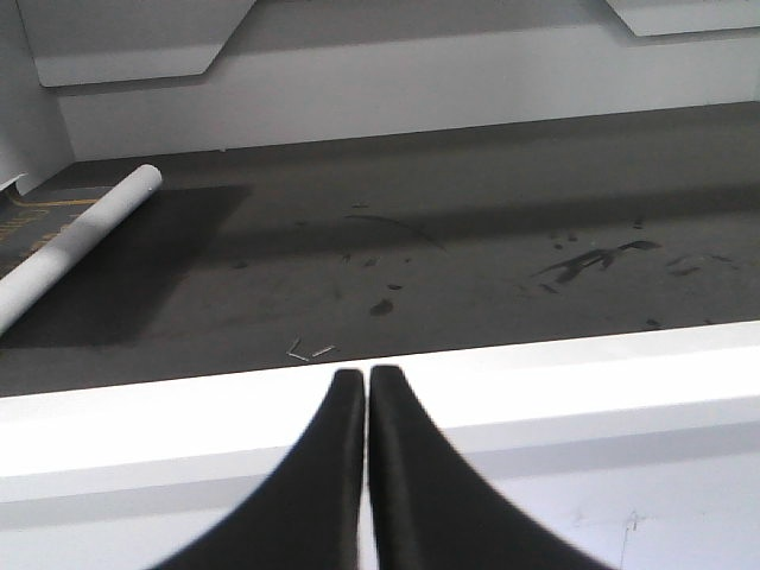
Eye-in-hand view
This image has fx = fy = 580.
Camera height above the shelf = 9.0 in
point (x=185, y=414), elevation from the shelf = 0.7 in
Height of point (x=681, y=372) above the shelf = 0.6 in
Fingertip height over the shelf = 6.0 in
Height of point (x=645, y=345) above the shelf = 0.8 in
